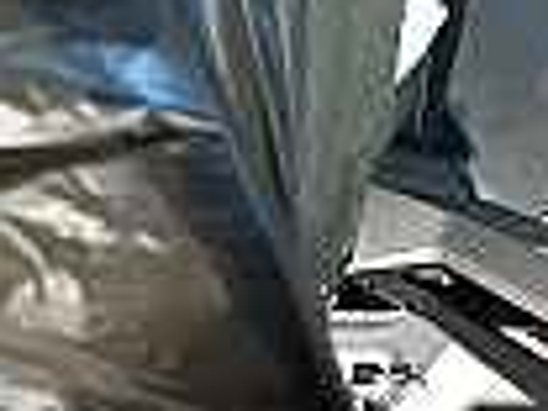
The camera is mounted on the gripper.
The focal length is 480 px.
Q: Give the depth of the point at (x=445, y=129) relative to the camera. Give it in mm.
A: 526 mm
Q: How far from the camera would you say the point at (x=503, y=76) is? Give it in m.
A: 0.552 m
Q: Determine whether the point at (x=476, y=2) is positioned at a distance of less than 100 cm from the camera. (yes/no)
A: Yes
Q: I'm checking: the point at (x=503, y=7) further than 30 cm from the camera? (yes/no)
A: Yes
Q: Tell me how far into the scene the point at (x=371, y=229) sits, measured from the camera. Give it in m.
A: 0.348 m
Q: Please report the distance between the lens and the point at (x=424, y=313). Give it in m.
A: 0.310 m
